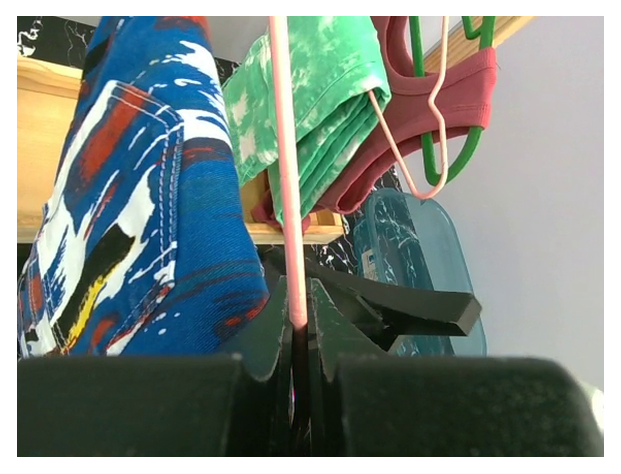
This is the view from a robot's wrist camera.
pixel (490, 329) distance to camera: 79.9 centimetres.
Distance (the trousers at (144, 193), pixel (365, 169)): 33.4 centimetres.
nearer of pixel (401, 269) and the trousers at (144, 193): The trousers at (144, 193).
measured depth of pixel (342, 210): 48.9 centimetres.
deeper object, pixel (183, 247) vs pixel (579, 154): Pixel (579, 154).
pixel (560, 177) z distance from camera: 70.1 centimetres.
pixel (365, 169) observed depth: 47.4 centimetres.
